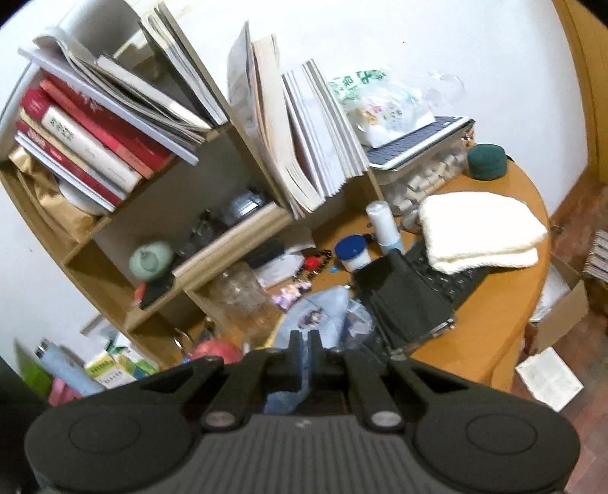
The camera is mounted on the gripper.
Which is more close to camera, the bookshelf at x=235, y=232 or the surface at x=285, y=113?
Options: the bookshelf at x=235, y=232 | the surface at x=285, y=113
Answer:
the surface at x=285, y=113
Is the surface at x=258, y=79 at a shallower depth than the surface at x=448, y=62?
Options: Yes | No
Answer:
Yes
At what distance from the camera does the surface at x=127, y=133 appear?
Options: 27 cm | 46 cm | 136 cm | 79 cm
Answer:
27 cm
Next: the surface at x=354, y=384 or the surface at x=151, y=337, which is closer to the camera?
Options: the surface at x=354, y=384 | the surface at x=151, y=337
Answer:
the surface at x=354, y=384
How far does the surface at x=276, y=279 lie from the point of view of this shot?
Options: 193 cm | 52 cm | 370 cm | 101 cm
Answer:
52 cm
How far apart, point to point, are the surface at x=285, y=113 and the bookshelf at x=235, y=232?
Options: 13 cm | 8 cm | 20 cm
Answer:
20 cm
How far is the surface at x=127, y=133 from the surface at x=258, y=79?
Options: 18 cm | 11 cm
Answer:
18 cm
